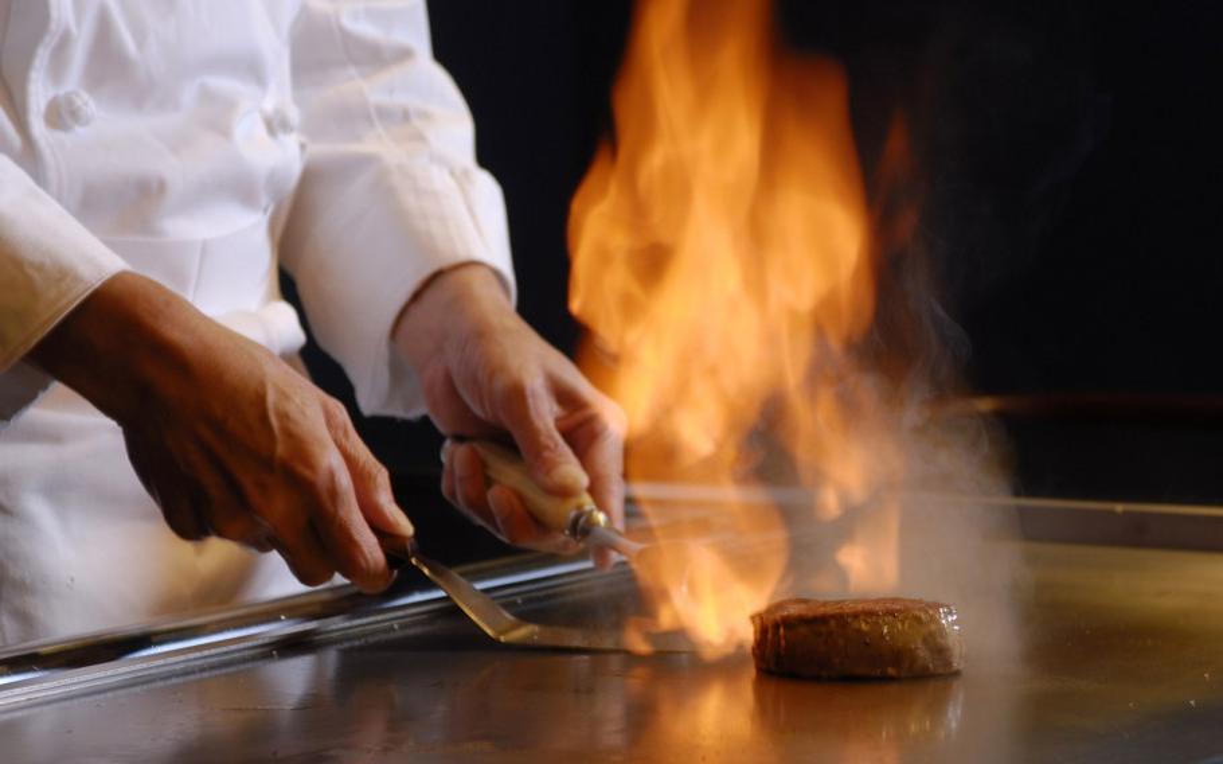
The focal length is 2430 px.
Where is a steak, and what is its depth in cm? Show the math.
Location: (856, 639)
Opposite edges: (754, 639), (961, 642)
Apparent span = sqrt((961 - 754)^2 + (642 - 639)^2) = 207 px
Actual span ≈ 8.8 cm
Depth = focal length * actual span / apparent span = 2430 * 8.8 / 207 = 103.3 cm
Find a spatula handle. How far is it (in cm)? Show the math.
Location: (532, 494)
Opposite edges: (464, 440), (601, 523)
Apparent span = sqrt((601 - 464)^2 + (523 - 440)^2) = 160 px
Actual span ≈ 8.1 cm
Depth = focal length * actual span / apparent span = 2430 * 8.1 / 160 = 123.0 cm
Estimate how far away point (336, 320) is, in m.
1.396
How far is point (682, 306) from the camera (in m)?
1.436
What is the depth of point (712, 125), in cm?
150.5
